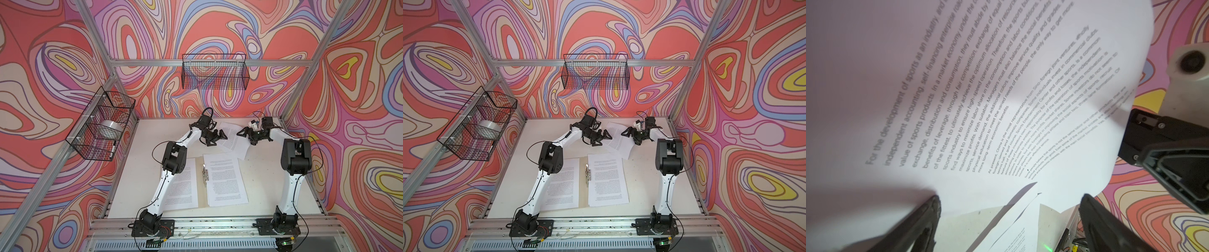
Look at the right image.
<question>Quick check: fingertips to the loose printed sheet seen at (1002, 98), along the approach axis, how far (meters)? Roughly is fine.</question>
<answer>Around 0.05 meters</answer>
